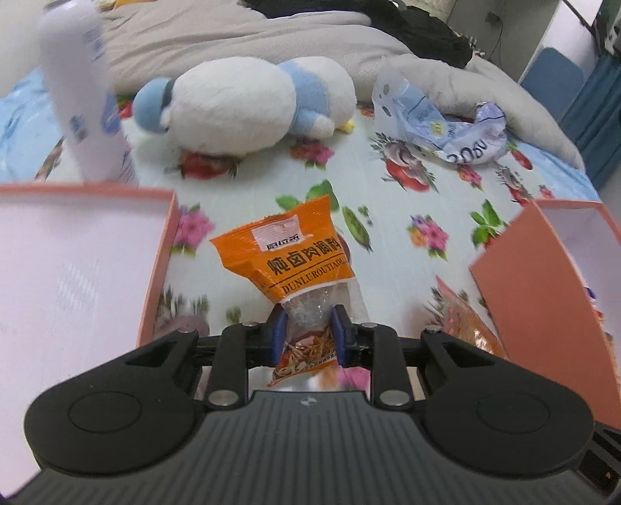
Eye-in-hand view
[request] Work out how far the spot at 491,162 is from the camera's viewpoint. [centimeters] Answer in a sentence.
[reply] The distance from the camera to the spot at 491,162 is 45.8 cm.
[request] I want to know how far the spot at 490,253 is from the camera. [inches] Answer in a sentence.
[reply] Seen from the camera, the spot at 490,253 lies at a depth of 10.5 in.
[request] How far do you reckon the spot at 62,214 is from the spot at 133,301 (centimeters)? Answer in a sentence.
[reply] The spot at 133,301 lies at a distance from the spot at 62,214 of about 14.5 cm.
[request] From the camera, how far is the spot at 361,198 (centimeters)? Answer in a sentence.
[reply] The spot at 361,198 appears at a camera distance of 32.0 cm.
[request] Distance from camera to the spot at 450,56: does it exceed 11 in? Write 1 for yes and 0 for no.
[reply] 1
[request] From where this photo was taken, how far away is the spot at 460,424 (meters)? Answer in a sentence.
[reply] Relative to the camera, the spot at 460,424 sits at a depth of 0.047 m.
